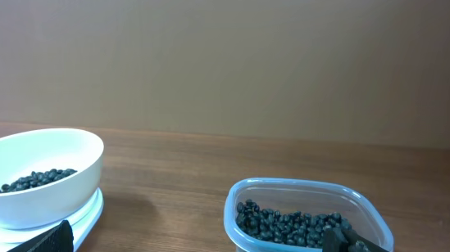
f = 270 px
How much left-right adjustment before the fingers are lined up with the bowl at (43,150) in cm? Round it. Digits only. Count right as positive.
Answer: -24
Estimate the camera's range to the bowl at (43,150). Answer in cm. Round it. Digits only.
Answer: 39
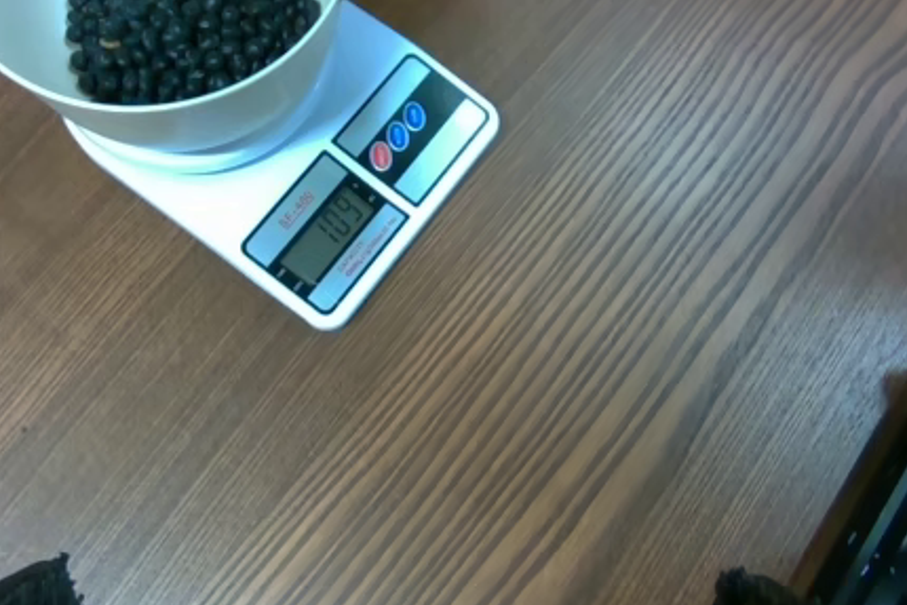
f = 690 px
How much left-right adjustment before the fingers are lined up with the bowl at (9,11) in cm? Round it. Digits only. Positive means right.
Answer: -18
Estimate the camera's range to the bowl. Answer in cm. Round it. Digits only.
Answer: 30
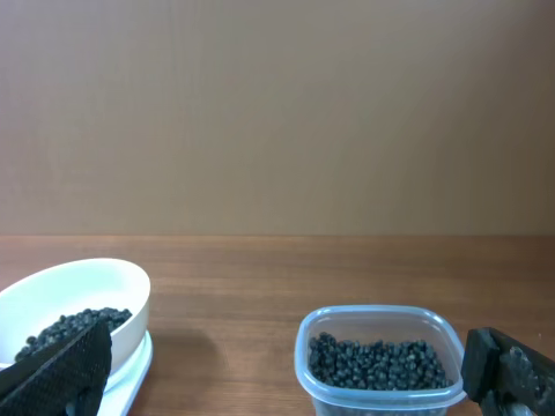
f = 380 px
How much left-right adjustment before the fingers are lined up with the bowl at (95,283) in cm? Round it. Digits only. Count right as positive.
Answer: -25
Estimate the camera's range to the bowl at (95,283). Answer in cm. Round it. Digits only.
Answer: 46
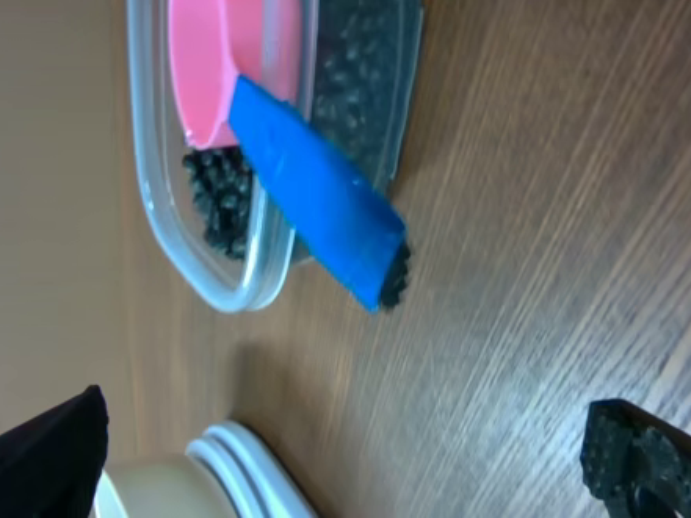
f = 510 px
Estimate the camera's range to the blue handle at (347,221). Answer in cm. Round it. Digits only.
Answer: 11
